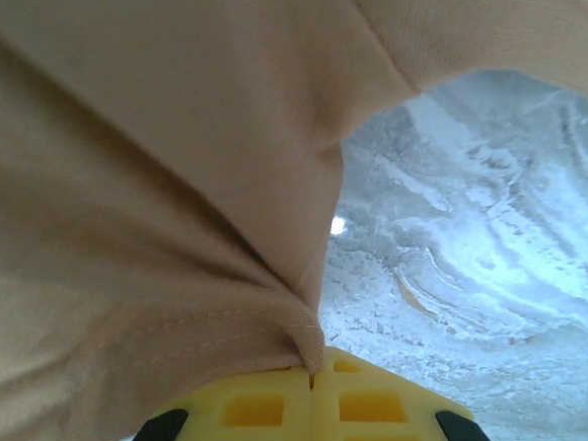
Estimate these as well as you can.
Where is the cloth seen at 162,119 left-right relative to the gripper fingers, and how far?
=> Left by 0.025 m.
